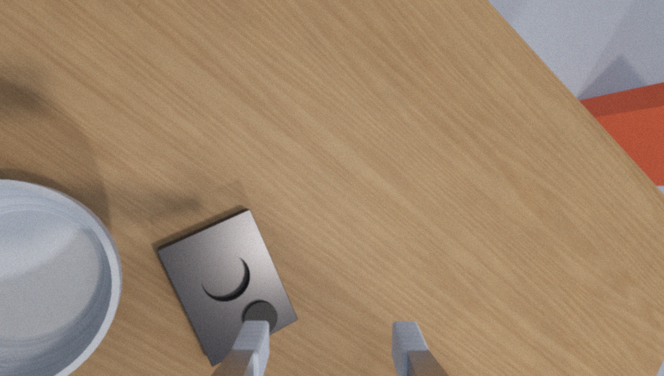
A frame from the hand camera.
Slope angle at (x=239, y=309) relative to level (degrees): 0°
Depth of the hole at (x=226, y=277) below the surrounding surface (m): 0.015 meters
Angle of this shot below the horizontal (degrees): 70°
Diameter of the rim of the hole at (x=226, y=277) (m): 0.040 meters
